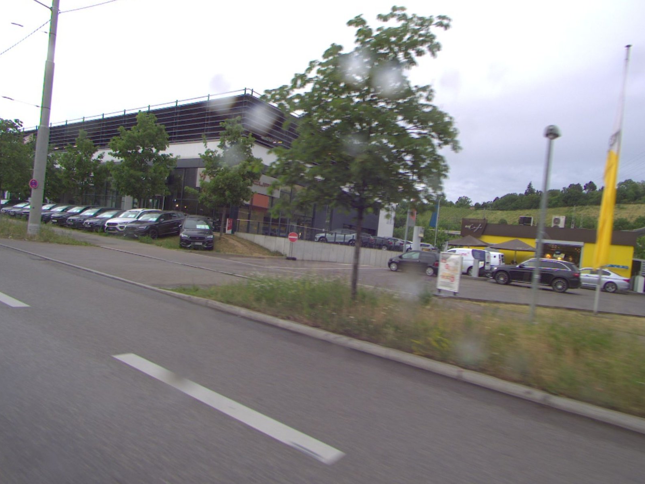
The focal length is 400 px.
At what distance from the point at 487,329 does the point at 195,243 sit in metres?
18.1

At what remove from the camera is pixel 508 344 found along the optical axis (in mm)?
6502

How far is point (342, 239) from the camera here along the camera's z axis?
33.8 meters

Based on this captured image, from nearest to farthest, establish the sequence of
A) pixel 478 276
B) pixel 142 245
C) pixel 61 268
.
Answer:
pixel 61 268 → pixel 142 245 → pixel 478 276

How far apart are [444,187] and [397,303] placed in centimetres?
273

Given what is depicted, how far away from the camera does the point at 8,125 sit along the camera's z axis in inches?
843

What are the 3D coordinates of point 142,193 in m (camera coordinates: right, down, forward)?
(-13.77, -3.52, 31.17)

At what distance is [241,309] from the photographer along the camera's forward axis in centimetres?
826

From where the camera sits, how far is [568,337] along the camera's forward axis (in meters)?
6.01

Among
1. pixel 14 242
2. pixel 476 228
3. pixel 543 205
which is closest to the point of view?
pixel 543 205

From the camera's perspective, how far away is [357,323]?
24.0 ft

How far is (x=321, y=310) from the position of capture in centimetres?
804

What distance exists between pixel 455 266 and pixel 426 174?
21.4 ft

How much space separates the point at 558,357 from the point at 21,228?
77.1ft

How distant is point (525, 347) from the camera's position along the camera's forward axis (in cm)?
567

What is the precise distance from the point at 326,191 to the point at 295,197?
0.75 meters

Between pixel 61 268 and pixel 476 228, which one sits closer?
pixel 61 268

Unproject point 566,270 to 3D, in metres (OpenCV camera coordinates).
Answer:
(12.71, 1.42, 20.19)

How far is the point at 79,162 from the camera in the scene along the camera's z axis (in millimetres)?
36093

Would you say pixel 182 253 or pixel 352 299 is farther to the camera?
pixel 182 253

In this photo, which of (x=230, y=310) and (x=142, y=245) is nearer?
(x=230, y=310)

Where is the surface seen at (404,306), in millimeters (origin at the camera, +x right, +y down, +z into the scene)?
(1637, 1246, 7859)

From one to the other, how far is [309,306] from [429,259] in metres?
16.3
